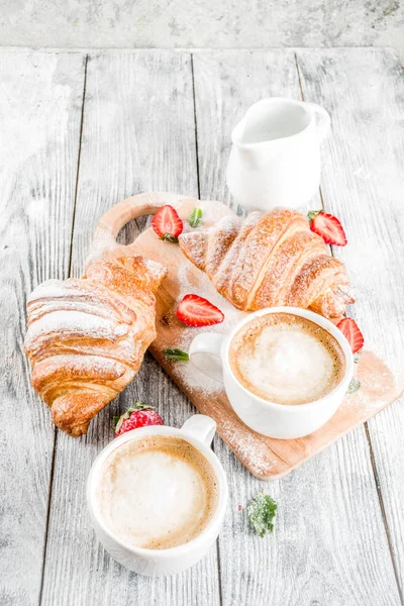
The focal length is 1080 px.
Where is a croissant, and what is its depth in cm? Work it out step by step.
Position in the image: (90, 335)
Endpoints: (52, 416), (132, 257)
Apparent size = sqrt((132 - 52)^2 + (416 - 257)^2) = 178 px
True size ≈ 13.0 cm
Depth = focal length * true size / apparent size = 1080 * 13.0 / 178 = 78.9 cm
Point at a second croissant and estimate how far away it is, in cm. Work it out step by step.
Position in the image: (270, 263)
Endpoints: (181, 234), (346, 287)
Apparent size = sqrt((346 - 181)^2 + (287 - 234)^2) = 173 px
True size ≈ 13.5 cm
Depth = focal length * true size / apparent size = 1080 * 13.5 / 173 = 84.3 cm
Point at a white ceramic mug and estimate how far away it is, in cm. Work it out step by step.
Position in the image: (260, 408)
Endpoints: (189, 351), (336, 408)
Apparent size = sqrt((336 - 189)^2 + (408 - 351)^2) = 158 px
True size ≈ 11.1 cm
Depth = focal length * true size / apparent size = 1080 * 11.1 / 158 = 75.9 cm
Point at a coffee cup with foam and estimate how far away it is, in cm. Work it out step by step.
Position in the image: (280, 370)
Endpoints: (191, 349), (348, 384)
Apparent size = sqrt((348 - 191)^2 + (384 - 349)^2) = 161 px
True size ≈ 11.4 cm
Depth = focal length * true size / apparent size = 1080 * 11.4 / 161 = 76.5 cm
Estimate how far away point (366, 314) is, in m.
0.88
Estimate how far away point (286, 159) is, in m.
0.88
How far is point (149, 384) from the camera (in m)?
0.83
